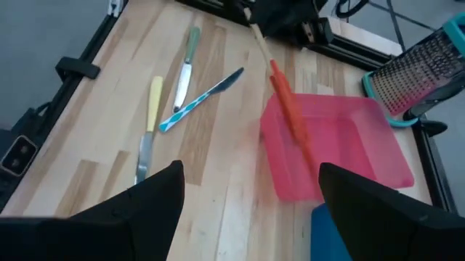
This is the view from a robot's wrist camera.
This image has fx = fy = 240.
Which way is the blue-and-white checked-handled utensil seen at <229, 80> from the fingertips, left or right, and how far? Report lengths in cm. left by 2.1
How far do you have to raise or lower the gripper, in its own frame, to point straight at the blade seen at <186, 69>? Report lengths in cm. up by 0.6
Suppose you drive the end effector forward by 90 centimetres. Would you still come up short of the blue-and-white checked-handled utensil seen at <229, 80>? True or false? false
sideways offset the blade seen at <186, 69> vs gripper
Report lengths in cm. left by 10.6
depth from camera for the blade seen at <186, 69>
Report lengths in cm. 46.6
